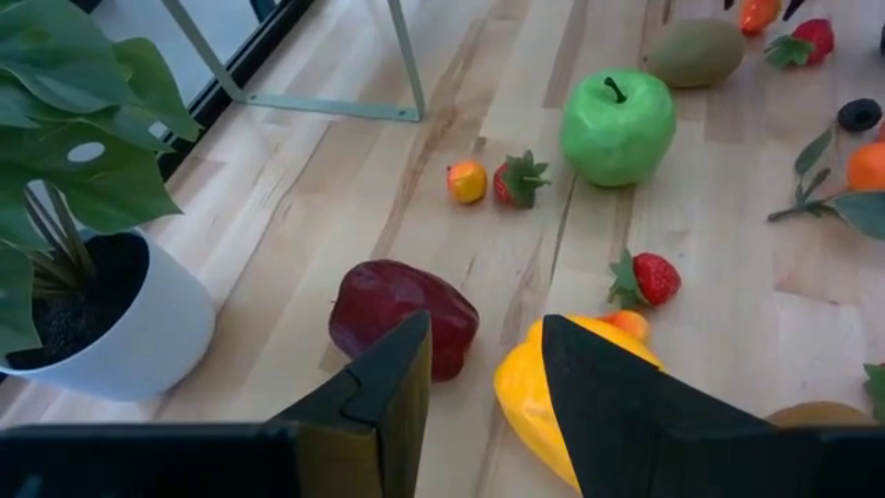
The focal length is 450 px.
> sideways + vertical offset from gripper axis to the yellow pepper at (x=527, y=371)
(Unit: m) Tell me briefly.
It's 0.027m right and 0.068m down.
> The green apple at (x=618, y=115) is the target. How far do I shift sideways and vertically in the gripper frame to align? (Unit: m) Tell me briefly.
Move the gripper 0.098m right and 0.041m up.
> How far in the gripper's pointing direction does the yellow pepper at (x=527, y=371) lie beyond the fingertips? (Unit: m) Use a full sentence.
Ignoring sideways offset, the yellow pepper at (x=527, y=371) is ahead of the fingertips along the gripper's pointing direction by 0.081m.
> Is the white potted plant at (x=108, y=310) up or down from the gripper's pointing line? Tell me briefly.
The gripper should go down.
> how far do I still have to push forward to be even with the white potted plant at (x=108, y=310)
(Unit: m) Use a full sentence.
The fingertips would draw even with the white potted plant at (x=108, y=310) after a forward move of 0.126m.
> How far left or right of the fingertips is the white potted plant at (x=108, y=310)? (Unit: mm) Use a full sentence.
In the left-right direction, the white potted plant at (x=108, y=310) is displaced from the claw by 201mm left.
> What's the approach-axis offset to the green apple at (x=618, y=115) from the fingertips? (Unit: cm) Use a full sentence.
The forward offset of the green apple at (x=618, y=115) from the gripper's fingertips along the gripper's pointing direction is 19.8cm.
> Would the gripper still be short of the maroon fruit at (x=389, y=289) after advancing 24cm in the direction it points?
no
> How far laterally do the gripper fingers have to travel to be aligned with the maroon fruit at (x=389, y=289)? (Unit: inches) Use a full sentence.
Lining my fingers up with the maroon fruit at (x=389, y=289) takes a sideways move of 1.6in left.
